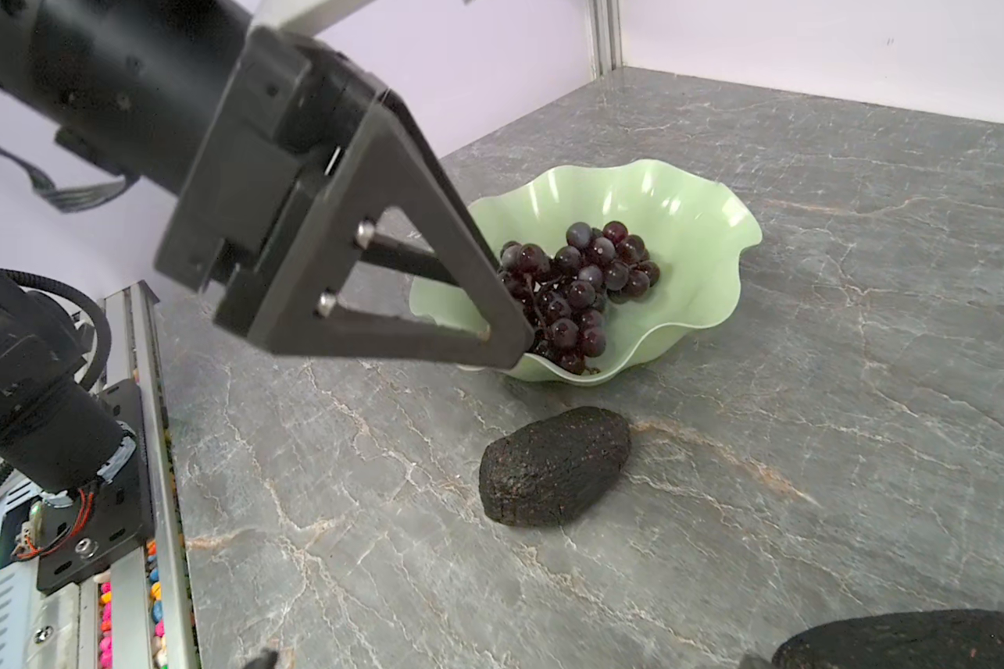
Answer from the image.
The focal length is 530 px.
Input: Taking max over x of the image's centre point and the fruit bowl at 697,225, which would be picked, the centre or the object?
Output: the object
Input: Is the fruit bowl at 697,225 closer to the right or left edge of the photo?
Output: right
